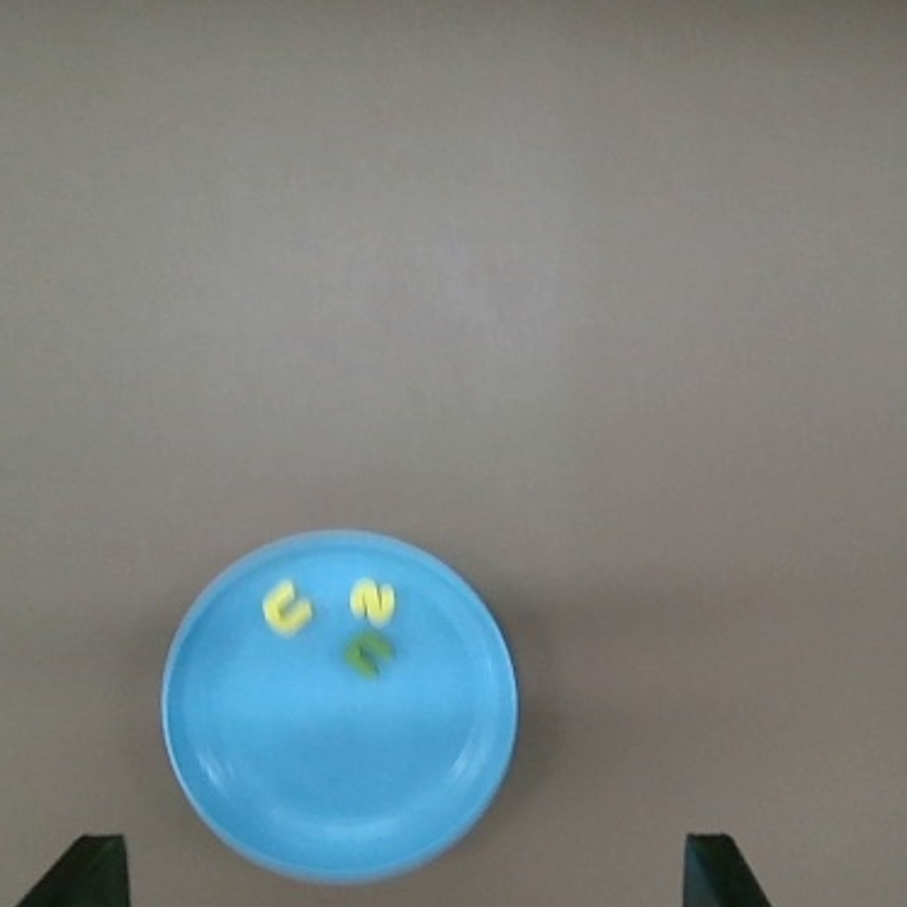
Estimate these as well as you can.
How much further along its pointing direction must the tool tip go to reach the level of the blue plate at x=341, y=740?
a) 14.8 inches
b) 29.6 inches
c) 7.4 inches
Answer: a
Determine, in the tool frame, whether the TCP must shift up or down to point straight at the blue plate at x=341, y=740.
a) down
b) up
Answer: a
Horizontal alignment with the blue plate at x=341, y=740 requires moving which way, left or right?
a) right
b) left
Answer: b
